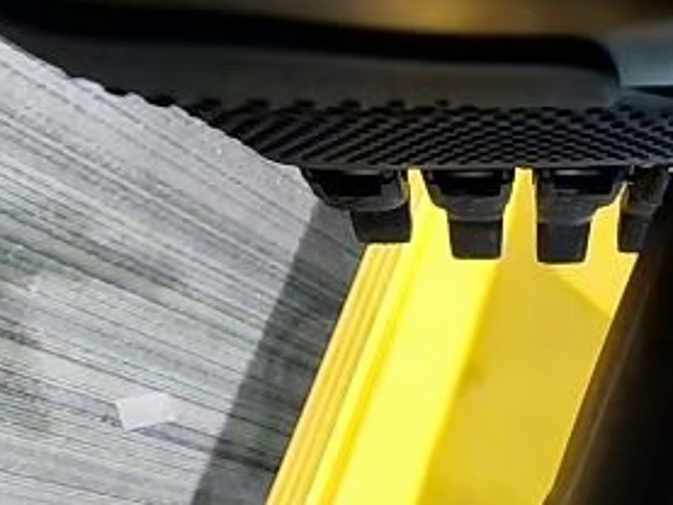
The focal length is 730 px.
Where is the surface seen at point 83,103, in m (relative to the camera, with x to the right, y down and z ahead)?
(-0.181, -0.110, 0.636)

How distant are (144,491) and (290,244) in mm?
249

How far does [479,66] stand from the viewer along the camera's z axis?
6.4cm

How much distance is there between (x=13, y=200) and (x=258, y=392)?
0.828ft

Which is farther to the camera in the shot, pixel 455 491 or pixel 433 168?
pixel 455 491

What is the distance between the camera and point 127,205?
0.656 meters

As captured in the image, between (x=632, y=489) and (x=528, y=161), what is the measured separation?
4.1cm

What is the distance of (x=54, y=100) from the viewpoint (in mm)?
625

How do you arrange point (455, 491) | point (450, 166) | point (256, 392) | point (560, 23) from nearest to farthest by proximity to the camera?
point (560, 23), point (450, 166), point (455, 491), point (256, 392)

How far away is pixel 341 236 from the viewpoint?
773 mm

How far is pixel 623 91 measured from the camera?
6.5 cm

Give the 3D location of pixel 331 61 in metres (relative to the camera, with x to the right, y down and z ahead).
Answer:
(0.000, -0.016, 0.065)

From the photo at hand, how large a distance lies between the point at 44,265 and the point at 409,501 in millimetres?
323

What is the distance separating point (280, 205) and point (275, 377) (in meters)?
0.163

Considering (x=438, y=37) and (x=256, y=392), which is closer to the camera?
(x=438, y=37)

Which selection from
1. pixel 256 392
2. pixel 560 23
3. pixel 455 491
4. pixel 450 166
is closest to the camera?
pixel 560 23

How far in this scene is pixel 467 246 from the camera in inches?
6.27

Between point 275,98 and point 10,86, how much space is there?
1.923 feet

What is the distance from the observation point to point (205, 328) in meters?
0.696

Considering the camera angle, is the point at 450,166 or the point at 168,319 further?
the point at 168,319

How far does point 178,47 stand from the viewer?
6.6 centimetres

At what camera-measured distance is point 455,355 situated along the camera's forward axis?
59.5 centimetres

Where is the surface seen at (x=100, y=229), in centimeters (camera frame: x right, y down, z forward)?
(-17.5, -1.6, 64.6)
